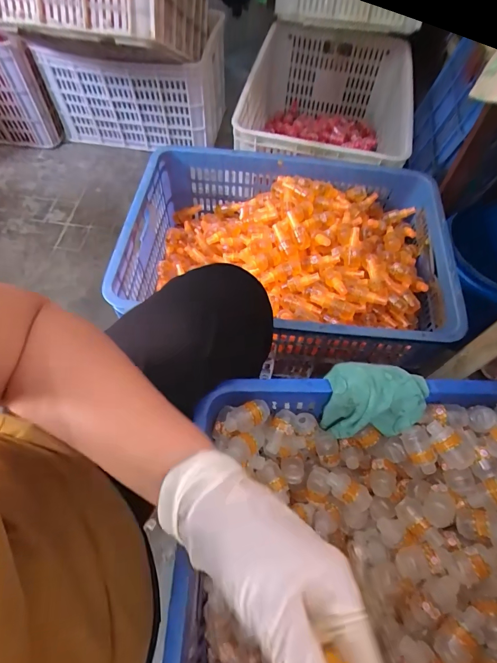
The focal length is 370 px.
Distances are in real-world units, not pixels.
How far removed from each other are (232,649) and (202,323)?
1.332 ft

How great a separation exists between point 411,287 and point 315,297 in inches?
8.39

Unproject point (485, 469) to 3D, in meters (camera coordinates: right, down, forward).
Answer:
(0.267, 0.156, 0.418)

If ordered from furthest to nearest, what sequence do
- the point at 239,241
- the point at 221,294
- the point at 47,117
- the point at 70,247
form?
the point at 47,117, the point at 70,247, the point at 239,241, the point at 221,294

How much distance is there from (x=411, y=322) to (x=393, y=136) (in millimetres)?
679

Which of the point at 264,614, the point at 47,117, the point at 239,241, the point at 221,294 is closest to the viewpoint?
the point at 264,614

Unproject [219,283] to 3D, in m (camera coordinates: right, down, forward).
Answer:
(-0.040, -0.066, 0.503)

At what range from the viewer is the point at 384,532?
43.9 centimetres

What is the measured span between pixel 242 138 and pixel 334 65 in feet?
2.049

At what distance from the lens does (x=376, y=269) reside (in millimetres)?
687

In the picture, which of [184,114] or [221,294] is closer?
[221,294]

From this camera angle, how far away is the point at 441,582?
385 mm

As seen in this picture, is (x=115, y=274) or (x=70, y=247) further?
(x=70, y=247)

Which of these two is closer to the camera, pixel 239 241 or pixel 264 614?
pixel 264 614

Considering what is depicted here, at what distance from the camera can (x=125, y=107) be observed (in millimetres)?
1126

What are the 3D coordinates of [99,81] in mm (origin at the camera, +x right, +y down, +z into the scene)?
(-419, -701, 1040)

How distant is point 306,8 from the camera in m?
1.011

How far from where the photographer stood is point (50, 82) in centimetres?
108.8

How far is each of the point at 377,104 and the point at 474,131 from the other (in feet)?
1.912

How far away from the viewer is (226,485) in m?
0.204

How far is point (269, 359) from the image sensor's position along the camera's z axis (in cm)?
70.2

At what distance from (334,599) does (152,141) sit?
135.1 centimetres

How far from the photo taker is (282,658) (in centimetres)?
15.5
